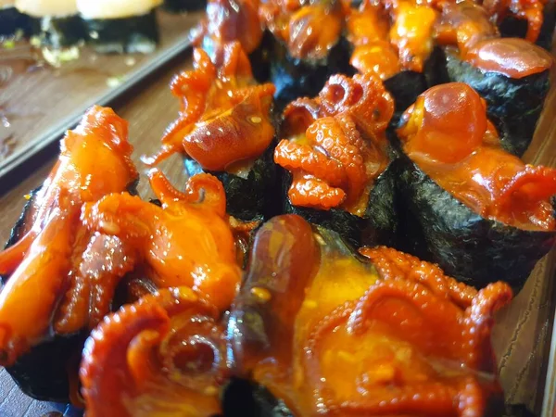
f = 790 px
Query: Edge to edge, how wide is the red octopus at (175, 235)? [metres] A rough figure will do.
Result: 0.04 m
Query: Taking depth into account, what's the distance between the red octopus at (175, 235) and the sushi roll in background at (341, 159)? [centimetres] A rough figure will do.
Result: 5 cm
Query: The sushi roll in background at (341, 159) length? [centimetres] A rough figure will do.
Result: 5 cm
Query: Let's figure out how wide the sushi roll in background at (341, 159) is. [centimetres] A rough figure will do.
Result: 3 cm
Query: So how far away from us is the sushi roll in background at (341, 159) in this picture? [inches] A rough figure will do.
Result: 9 in
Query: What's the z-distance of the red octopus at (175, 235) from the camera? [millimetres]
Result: 200 mm
